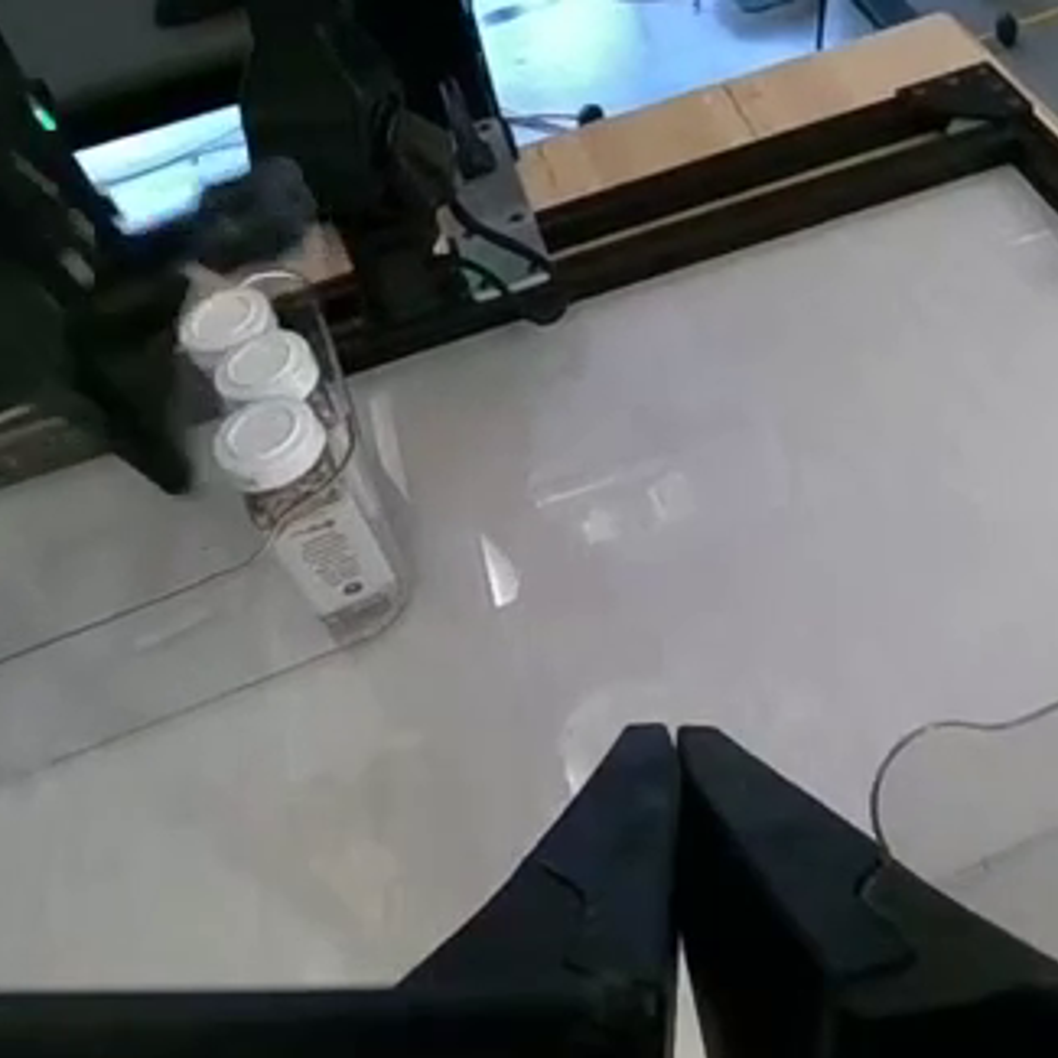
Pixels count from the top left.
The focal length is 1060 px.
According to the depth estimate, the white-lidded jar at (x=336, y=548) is 475 millimeters from the camera.
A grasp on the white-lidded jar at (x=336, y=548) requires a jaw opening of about 43 millimeters.
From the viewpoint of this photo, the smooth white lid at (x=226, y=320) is 498 millimeters away.
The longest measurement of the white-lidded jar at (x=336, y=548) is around 121 millimeters.
